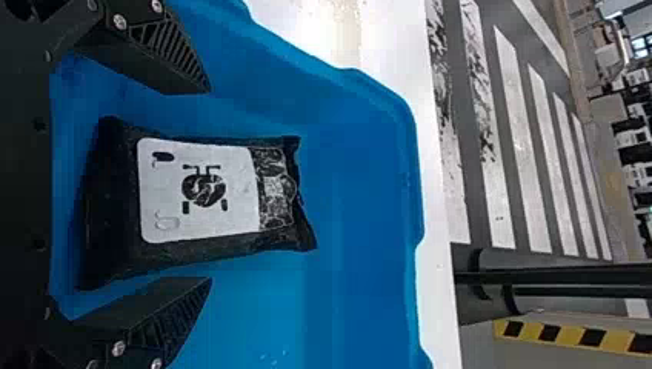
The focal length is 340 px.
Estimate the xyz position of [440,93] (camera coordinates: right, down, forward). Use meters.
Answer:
(0.732, -0.604, 2.232)

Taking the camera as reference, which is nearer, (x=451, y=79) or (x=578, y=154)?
(x=451, y=79)

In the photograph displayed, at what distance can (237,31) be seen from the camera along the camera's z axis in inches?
7.57

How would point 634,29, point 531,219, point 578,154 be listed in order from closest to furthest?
1. point 531,219
2. point 578,154
3. point 634,29

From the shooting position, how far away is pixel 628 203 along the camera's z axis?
6476 mm

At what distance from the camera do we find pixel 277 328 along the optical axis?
9.58 inches

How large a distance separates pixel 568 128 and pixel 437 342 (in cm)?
558.4

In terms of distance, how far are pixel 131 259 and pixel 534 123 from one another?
13.853ft

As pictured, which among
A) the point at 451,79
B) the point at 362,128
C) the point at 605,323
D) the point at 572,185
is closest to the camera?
the point at 362,128

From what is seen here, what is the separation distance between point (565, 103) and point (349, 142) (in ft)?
19.45

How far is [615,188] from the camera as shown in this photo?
20.107 feet

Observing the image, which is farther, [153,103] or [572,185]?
[572,185]

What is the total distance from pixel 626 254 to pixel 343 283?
7333 millimetres

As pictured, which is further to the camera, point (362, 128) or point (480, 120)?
point (480, 120)

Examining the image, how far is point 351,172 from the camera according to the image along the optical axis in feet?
0.99

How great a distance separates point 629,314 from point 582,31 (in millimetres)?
5139

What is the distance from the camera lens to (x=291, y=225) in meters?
0.23

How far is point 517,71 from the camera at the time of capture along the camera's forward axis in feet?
11.80

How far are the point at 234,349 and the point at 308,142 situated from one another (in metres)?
0.17

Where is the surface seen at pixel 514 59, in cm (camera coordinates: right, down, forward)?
(199.3, -134.9, 360.6)

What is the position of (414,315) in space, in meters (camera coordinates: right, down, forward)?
(0.062, 0.099, 0.246)

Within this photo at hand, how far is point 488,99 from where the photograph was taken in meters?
2.81

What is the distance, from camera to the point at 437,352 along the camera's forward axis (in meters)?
0.36
